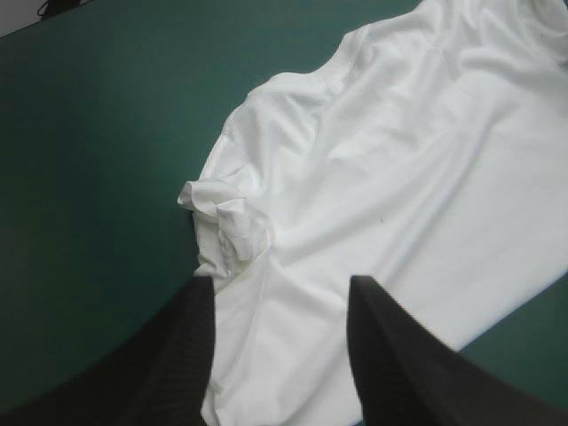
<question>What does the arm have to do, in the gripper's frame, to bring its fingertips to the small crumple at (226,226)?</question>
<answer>left by 4.3 centimeters / down by 7.9 centimeters / forward by 21.7 centimeters</answer>
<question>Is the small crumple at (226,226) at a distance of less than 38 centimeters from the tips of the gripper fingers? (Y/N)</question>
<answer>Y</answer>
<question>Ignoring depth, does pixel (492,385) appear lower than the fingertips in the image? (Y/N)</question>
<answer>Y</answer>
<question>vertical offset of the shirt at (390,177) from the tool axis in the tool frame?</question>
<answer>down by 7.0 centimeters</answer>
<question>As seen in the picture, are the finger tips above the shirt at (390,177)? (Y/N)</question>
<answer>N</answer>
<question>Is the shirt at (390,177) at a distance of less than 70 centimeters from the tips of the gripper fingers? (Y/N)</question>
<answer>Y</answer>
